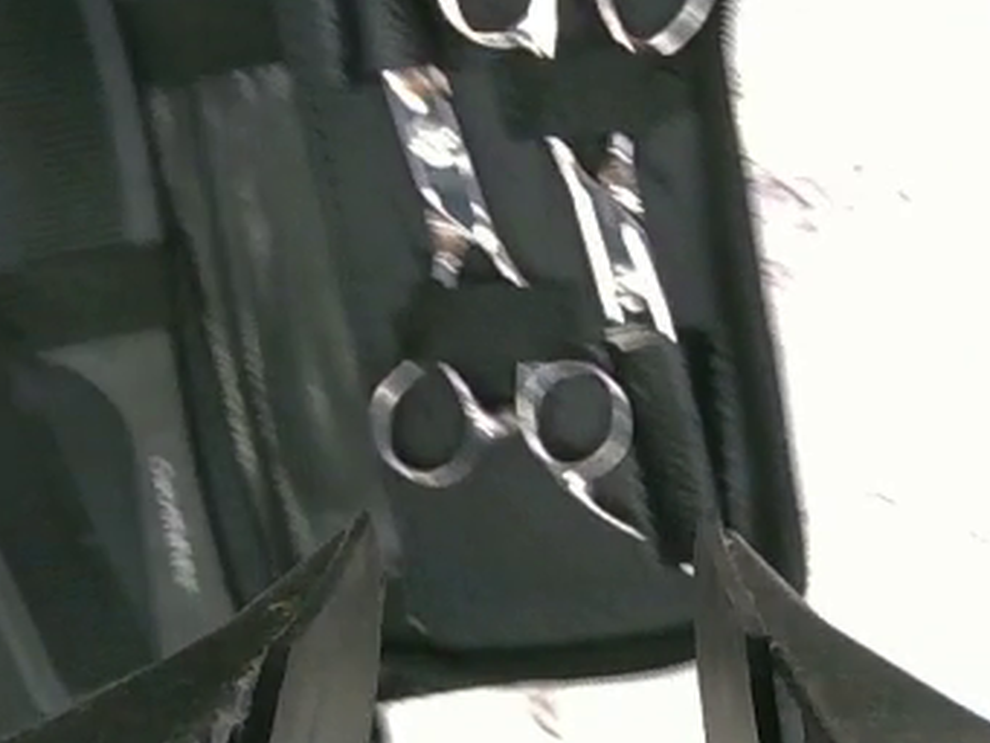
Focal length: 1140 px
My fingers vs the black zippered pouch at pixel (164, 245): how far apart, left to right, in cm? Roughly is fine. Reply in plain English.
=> The arm's lateral step to align the jaws with the black zippered pouch at pixel (164, 245) is 8cm left.
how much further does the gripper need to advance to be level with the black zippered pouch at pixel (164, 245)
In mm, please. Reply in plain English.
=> The forward distance from the fingertips along the gripper's axis to the black zippered pouch at pixel (164, 245) is 105mm.
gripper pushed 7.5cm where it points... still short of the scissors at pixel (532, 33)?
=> yep
